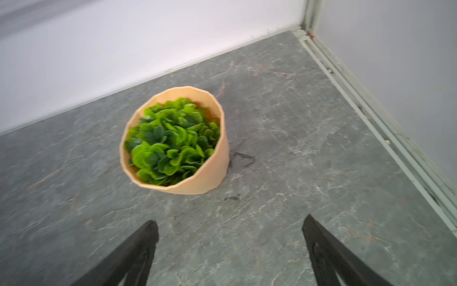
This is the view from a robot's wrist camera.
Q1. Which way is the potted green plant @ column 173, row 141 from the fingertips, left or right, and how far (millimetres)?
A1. Looks like 68 millimetres to the left.

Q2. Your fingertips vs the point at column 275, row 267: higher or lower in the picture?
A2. In the picture, the fingertips appear higher than the point at column 275, row 267.

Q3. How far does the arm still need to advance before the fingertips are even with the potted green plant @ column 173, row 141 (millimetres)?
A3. Around 112 millimetres forward.

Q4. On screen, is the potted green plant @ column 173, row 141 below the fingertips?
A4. No.

